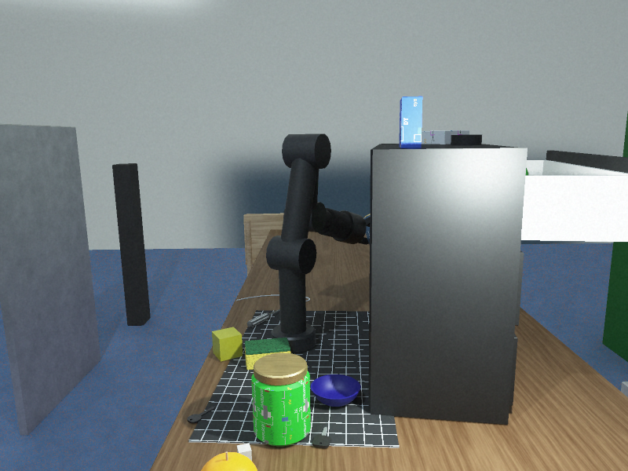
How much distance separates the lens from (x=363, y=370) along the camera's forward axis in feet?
3.055

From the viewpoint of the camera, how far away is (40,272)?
7.141 feet

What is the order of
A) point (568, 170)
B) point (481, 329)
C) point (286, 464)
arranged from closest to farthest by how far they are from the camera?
point (286, 464) → point (481, 329) → point (568, 170)

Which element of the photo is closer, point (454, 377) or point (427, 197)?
point (427, 197)

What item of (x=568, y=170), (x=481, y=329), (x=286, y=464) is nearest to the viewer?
(x=286, y=464)

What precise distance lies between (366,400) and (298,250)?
1.014 feet

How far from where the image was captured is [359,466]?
663mm

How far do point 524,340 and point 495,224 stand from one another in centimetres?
48.2

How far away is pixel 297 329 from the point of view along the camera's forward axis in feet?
3.329

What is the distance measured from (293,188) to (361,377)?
393 mm

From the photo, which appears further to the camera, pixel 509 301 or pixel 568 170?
pixel 568 170

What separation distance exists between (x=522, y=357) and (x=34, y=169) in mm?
2077

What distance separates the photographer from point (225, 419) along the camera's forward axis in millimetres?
775

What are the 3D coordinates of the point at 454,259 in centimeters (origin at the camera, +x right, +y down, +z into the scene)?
(20.4, 3.5, 71.3)

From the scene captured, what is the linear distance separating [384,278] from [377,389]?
183 mm

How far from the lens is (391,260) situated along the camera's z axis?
72.8cm

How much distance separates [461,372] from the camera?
74.5cm

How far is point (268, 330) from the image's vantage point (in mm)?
1131

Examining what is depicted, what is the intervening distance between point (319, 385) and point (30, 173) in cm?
184.4

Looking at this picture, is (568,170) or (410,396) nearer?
(410,396)

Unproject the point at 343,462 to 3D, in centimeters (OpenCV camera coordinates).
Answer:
(4.0, 31.2, 67.2)

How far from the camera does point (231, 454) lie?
0.588m

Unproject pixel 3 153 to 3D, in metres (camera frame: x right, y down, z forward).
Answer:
(-1.225, -0.324, 1.932)
